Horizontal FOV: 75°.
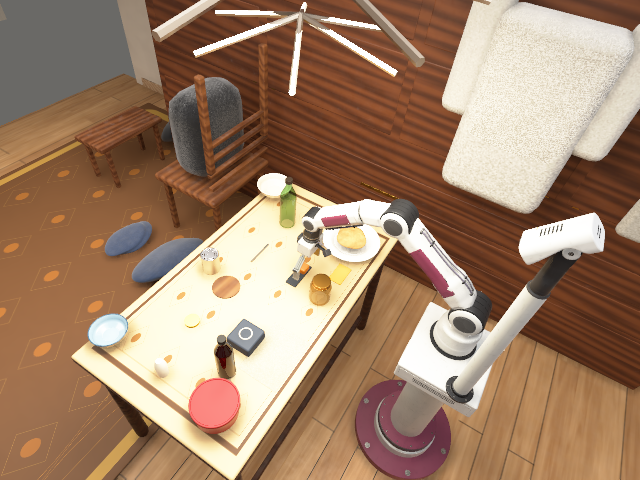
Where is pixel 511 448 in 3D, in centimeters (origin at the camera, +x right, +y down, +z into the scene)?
(96.7, 105.3, 209.7)

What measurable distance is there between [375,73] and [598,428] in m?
2.19

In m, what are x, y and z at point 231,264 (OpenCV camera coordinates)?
(-0.368, 0.102, 1.729)

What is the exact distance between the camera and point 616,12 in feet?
4.70

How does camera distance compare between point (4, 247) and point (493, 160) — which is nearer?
point (493, 160)

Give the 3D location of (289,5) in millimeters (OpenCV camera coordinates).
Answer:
(-151, -1164, 2062)

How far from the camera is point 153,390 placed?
134.7cm

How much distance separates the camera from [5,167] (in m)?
3.20

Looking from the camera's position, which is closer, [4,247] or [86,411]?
[86,411]

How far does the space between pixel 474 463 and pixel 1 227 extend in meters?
3.19

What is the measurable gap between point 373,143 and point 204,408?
1.61 m

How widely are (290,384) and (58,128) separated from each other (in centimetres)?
341.6

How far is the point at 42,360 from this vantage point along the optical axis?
217.6 cm

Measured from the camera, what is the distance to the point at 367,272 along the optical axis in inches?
69.40

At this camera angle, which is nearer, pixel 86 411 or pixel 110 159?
pixel 86 411

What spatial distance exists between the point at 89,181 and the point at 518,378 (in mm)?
3226

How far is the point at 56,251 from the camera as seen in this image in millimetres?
2669

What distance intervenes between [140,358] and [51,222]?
6.371 ft

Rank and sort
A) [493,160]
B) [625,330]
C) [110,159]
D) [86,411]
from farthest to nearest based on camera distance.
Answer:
[110,159] > [625,330] > [86,411] > [493,160]

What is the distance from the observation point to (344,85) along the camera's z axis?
216.6cm

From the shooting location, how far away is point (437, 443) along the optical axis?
2.04 meters

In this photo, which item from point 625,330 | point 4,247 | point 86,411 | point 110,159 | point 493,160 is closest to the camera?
point 493,160

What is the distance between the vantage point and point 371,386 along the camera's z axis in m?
2.26
